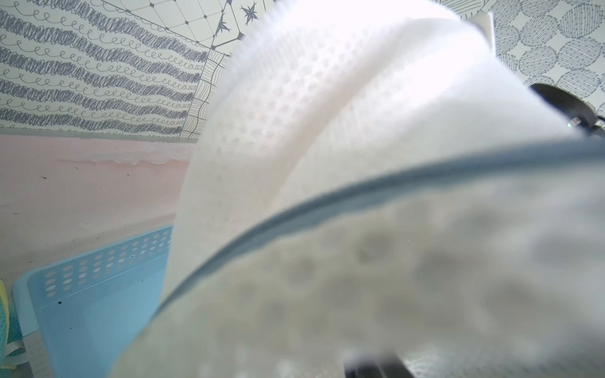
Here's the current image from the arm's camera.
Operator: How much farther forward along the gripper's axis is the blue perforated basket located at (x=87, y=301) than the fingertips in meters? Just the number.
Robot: 0.141
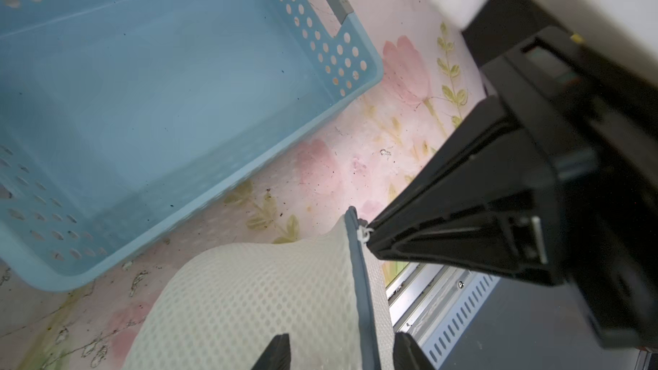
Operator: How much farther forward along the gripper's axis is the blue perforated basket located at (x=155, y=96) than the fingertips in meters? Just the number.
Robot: 0.191
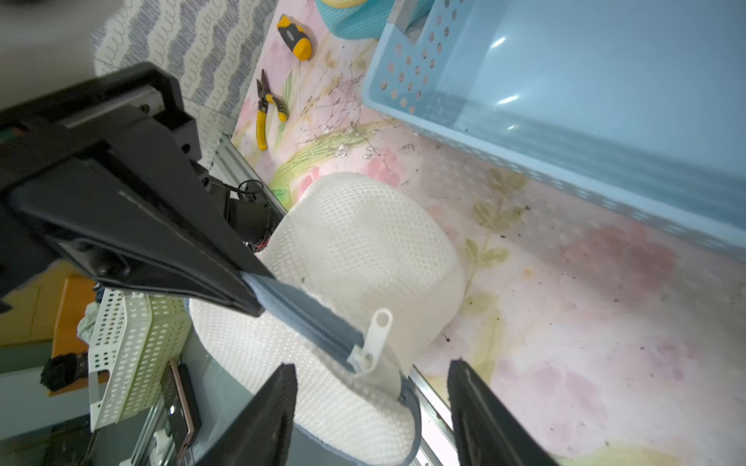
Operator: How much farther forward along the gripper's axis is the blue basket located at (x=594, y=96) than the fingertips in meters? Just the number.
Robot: 0.154
